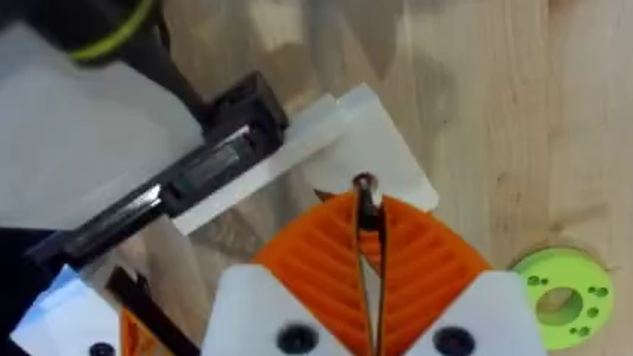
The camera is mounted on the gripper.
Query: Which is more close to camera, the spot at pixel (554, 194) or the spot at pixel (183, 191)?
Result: the spot at pixel (183, 191)
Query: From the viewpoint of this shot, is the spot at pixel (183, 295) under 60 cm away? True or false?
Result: true
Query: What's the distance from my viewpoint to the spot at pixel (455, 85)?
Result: 37.2 cm
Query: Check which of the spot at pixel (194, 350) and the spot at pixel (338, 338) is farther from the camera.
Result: the spot at pixel (194, 350)
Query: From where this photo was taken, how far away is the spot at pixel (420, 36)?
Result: 36.1 cm
